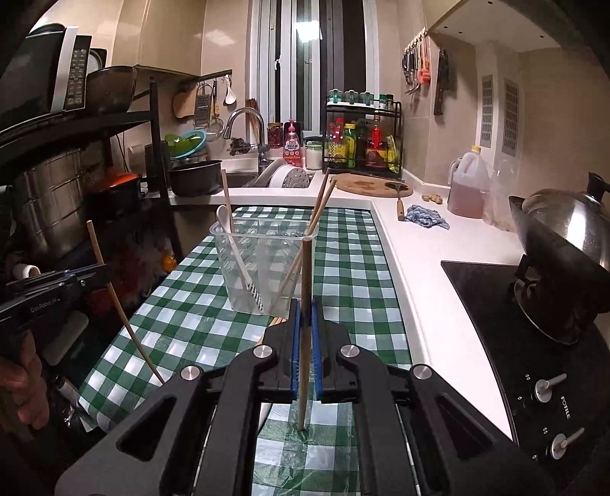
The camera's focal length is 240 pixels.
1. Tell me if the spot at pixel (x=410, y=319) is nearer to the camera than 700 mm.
Yes.
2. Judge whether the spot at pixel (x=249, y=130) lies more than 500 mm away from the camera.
Yes.
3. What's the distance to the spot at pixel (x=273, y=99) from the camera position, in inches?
Roughly 48.6 in.
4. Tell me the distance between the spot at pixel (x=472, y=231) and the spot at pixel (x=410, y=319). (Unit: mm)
Roughly 460 mm.
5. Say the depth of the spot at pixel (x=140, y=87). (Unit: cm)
Roughly 80.7 cm.
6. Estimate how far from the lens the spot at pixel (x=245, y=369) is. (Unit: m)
Roughly 0.070 m.
